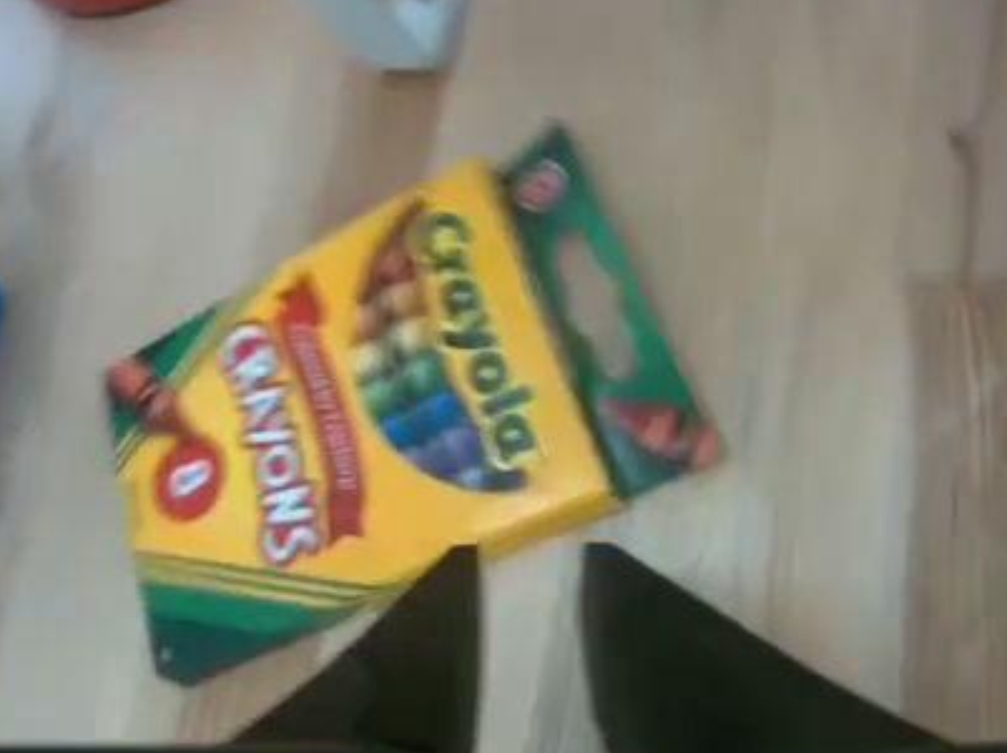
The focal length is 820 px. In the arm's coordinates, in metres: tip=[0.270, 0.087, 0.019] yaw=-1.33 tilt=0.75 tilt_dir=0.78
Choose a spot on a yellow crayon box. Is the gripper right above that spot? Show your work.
Yellow crayon box: at (347, 427)
Spot straight below the gripper: (603, 592)
Offset right in the picture ≈ -0.044 m
Offset up in the picture ≈ 0.031 m
Picture right, in the arm's axes = (cos(yaw), sin(yaw)) = (cos(-1.33), sin(-1.33)) = (0.238, -0.971)
Picture up, in the arm's axes = (-sin(yaw), cos(yaw)) = (0.971, 0.238)
Move = offset right * picture right + offset up * picture up = -0.044 * (0.238, -0.971) + 0.031 * (0.971, 0.238) = (0.020, 0.050) m
Target = tip + move = (0.270, 0.087) + (0.020, 0.050) = (0.290, 0.137) m
Length of the move = sqrt(0.020^2 + 0.050^2) = 0.054 m
Lined up (within 0.02 m)? 0.054 >= 0.02, so no
